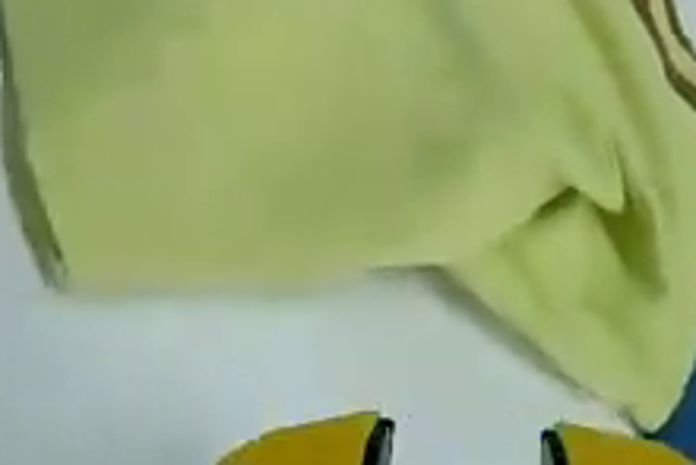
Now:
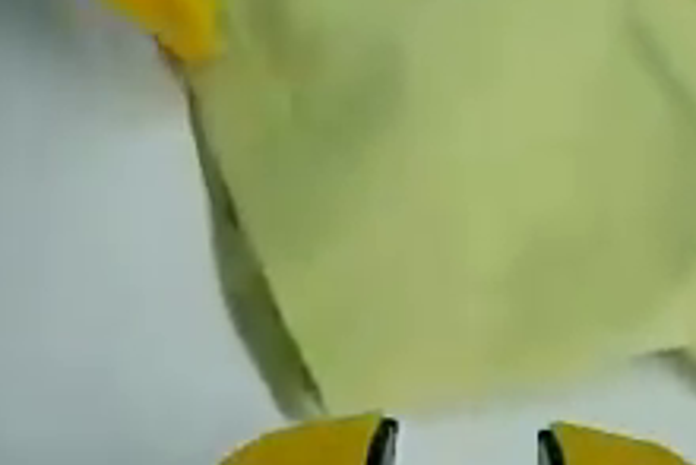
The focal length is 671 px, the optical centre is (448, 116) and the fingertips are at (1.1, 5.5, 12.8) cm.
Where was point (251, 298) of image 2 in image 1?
[27, 171]
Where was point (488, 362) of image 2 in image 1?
[231, 255]
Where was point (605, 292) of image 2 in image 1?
[356, 202]
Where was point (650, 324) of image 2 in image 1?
[411, 241]
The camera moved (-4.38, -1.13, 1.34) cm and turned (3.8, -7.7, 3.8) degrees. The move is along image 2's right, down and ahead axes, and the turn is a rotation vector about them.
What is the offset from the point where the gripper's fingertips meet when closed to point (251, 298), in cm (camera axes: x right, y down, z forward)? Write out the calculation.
Match in image 1: (27, 171)
Lens distortion: too large to triangulate
Depth ~ 15.4 cm
Right of the camera ~ -4.8 cm
Down from the camera ~ 4.5 cm
From the fingertips = (right, down, depth) - fingertips = (-4.8, 4.5, 15.4) - (1.1, 5.5, 12.8) = (-5.9, -1.0, 2.6) cm
Between the fingers? no
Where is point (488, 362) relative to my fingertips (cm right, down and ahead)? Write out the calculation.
Match in image 1: (231, 255)
Lens distortion: too large to triangulate
Depth ~ 16.2 cm
Right of the camera ~ 1.0 cm
Down from the camera ~ 6.2 cm
From the fingertips = (right, down, depth) - fingertips = (1.0, 6.2, 16.2) - (1.1, 5.5, 12.8) = (-0.1, 0.7, 3.4) cm
Between the fingers? no
